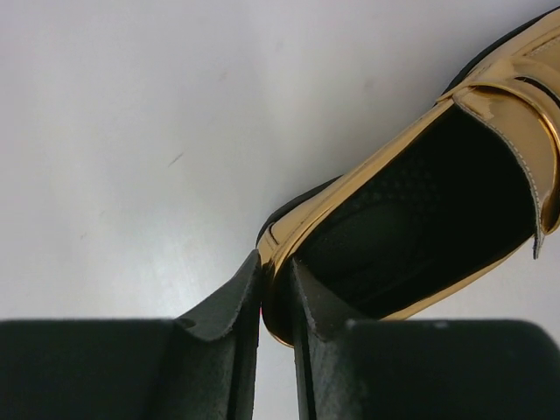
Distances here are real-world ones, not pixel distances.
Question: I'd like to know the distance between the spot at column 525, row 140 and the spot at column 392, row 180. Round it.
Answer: approximately 7cm

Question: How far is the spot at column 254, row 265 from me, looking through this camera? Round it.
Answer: approximately 12cm

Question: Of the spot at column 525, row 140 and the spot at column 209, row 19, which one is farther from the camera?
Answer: the spot at column 209, row 19

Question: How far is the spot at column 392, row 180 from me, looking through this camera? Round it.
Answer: approximately 21cm

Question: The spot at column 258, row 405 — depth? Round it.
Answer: approximately 24cm

